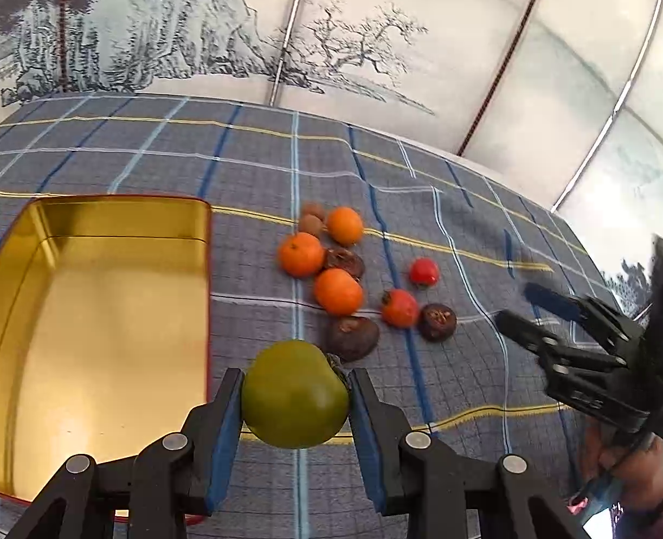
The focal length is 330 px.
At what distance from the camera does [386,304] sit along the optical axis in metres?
0.287

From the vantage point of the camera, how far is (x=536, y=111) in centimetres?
72.2

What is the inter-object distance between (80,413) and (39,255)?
161 millimetres

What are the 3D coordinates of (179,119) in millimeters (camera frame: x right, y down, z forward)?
(-235, -246, 456)

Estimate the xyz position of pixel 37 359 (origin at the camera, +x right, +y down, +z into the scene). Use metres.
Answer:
(-0.214, 0.063, 0.167)

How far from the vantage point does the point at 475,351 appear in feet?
1.003

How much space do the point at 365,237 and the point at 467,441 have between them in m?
0.232

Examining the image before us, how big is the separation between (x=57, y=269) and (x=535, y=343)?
15.23 inches

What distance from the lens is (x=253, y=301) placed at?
0.881 feet

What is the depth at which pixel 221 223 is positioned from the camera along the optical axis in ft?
1.051

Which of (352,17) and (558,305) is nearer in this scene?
(558,305)

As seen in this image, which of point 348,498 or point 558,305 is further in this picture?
point 558,305

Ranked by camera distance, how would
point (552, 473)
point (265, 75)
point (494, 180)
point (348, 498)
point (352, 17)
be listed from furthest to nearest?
point (494, 180), point (265, 75), point (352, 17), point (552, 473), point (348, 498)

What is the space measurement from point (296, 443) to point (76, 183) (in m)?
0.385

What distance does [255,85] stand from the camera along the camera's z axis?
649mm

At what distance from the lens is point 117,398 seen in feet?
0.584

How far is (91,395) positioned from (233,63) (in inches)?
26.85

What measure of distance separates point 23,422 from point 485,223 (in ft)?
1.821

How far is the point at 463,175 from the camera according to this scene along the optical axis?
62.4cm

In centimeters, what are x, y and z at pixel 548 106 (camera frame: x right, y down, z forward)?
(61.5, -46.0, 70.7)

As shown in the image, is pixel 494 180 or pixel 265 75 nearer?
pixel 265 75

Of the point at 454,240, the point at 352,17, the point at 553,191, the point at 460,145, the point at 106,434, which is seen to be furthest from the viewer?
the point at 553,191

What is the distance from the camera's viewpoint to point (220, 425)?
76 millimetres
